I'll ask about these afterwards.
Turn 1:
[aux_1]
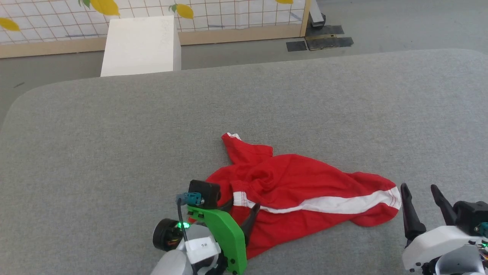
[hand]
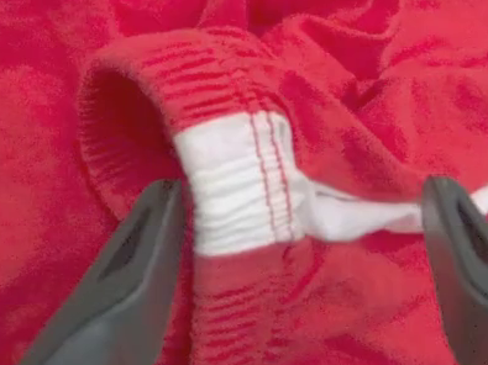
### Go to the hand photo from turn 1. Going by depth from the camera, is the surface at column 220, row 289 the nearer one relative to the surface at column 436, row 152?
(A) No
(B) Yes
B

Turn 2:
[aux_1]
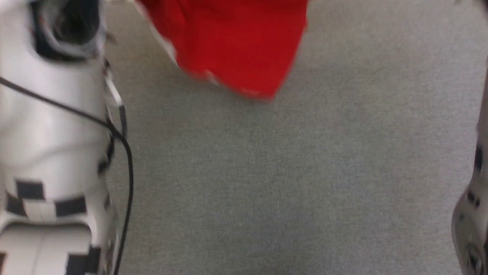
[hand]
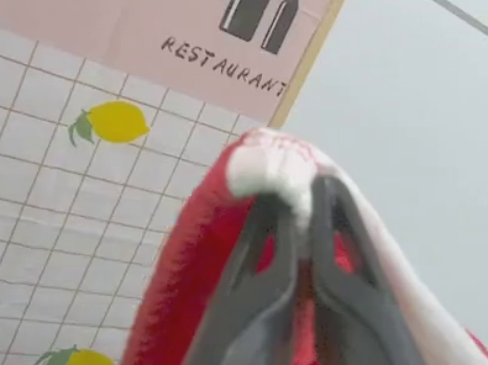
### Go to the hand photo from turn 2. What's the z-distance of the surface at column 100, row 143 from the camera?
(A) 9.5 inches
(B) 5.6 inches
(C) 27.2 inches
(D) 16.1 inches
C

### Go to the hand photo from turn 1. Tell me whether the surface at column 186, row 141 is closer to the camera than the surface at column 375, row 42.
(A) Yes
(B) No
A

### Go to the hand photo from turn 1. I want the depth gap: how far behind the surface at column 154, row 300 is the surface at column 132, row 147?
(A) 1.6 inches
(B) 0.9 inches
A

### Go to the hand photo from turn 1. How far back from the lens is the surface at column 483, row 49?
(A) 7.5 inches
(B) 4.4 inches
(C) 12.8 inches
A

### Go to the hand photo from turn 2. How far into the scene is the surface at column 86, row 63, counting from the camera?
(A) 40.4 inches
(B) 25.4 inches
B

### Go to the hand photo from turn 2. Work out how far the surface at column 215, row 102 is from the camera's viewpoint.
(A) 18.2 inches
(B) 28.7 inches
B

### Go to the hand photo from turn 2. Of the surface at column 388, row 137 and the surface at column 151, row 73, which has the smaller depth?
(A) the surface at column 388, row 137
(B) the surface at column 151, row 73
B

